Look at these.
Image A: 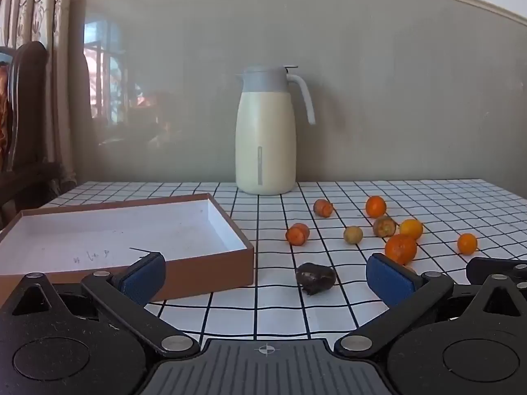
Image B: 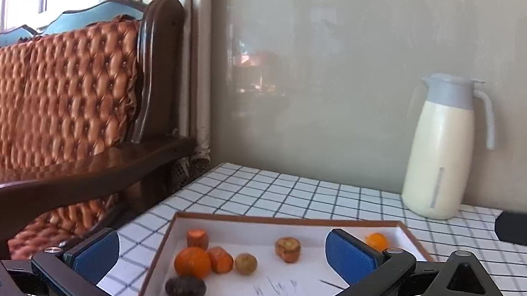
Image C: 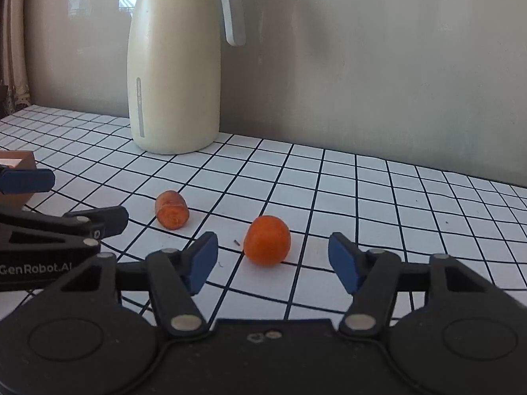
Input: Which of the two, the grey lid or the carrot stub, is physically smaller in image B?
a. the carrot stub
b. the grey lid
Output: a. the carrot stub
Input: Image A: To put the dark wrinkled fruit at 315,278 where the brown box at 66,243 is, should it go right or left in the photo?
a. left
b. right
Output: a. left
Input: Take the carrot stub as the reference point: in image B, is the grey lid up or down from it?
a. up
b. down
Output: a. up
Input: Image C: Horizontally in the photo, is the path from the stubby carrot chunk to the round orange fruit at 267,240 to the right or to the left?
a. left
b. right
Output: b. right
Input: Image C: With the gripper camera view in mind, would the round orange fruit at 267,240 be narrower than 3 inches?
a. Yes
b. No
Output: a. Yes
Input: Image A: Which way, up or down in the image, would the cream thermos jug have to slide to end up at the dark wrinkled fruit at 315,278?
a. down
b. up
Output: a. down
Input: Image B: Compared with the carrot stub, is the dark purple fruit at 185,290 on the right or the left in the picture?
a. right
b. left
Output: b. left
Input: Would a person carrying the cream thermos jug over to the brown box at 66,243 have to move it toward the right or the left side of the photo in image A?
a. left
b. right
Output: a. left
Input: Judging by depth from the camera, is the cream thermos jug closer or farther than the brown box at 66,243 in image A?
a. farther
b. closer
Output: a. farther
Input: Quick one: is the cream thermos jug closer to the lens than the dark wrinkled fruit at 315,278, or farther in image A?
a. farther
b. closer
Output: a. farther
